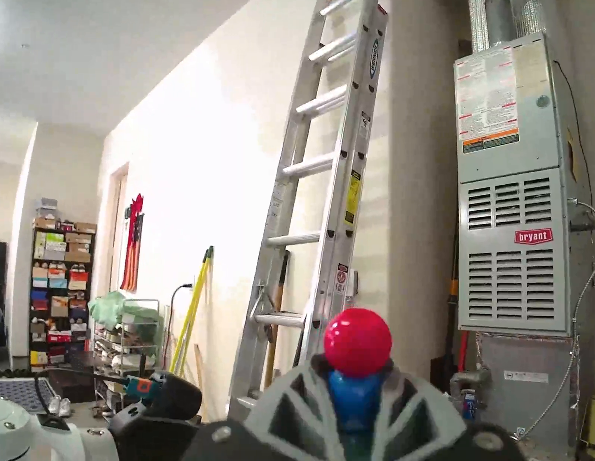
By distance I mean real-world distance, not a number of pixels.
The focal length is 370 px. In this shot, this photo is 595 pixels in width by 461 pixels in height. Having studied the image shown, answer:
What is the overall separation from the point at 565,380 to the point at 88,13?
376.9cm

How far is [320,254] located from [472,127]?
698 millimetres

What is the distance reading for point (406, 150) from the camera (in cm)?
153.9

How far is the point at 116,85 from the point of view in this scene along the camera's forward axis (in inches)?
151.66

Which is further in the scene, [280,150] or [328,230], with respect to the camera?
[280,150]

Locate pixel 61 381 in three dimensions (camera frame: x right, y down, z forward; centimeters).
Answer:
(-244.1, 149.2, 353.1)

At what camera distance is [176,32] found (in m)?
2.965

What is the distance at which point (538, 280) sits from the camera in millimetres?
972

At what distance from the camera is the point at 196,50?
3.145 metres

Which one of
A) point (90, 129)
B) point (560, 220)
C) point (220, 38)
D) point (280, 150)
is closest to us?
point (560, 220)

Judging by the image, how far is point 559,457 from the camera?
3.101ft

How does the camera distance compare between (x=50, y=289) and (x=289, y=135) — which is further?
(x=50, y=289)

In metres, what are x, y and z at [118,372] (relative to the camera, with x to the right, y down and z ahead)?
(-1.389, 1.057, 2.729)

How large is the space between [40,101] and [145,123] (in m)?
1.585

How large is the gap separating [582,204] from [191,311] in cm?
214.2

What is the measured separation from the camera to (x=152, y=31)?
2.971 m

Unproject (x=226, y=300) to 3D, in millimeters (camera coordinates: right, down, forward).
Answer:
(-433, 409, 2205)

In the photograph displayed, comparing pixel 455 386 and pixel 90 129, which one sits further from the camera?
pixel 90 129

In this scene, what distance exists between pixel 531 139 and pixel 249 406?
4.270 ft

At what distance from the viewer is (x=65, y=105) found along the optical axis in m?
4.323

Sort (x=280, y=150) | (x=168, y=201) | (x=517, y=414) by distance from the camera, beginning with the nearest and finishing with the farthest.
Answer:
(x=517, y=414) < (x=280, y=150) < (x=168, y=201)

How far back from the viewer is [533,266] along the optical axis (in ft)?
3.242

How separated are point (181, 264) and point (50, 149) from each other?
3472mm
